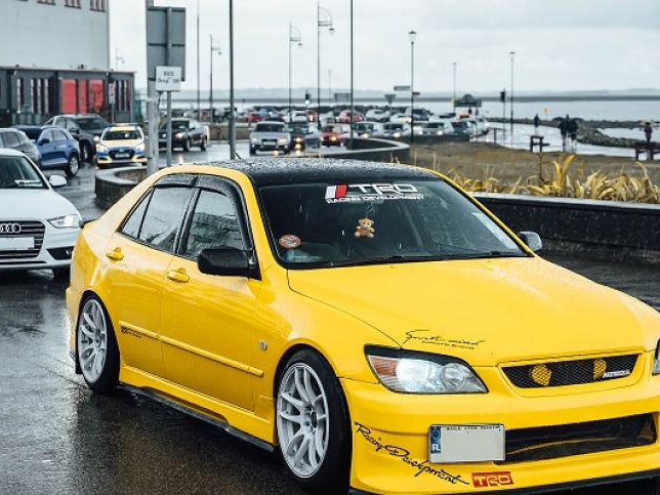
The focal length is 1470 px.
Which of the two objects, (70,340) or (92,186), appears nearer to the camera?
(70,340)

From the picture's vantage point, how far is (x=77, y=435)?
806 centimetres

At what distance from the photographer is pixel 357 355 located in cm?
627

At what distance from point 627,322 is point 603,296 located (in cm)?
39

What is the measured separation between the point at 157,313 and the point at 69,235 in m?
7.87

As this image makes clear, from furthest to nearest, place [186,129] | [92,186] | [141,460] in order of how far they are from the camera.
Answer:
[186,129], [92,186], [141,460]

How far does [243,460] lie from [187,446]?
17.9 inches

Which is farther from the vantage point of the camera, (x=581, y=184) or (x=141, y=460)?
(x=581, y=184)

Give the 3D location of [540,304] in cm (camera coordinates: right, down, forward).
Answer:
(95, 26, 665)

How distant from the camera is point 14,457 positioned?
7540 millimetres

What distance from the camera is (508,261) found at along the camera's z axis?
762cm

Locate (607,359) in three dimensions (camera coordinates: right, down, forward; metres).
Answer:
(1.18, 0.48, 6.31)

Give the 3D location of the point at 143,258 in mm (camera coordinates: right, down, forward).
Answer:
(-1073, 65, 8470)

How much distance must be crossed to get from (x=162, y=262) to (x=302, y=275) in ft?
4.51

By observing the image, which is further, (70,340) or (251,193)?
(70,340)

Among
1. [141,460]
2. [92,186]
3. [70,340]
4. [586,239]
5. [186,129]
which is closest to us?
[141,460]

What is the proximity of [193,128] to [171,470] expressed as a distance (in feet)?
195

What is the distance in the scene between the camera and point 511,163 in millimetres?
51059

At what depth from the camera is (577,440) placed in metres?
6.20

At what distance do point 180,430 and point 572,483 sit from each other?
276cm

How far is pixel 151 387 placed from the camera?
8.35m

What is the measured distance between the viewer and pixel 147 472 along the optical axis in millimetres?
7177

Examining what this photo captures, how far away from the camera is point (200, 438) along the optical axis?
800 cm
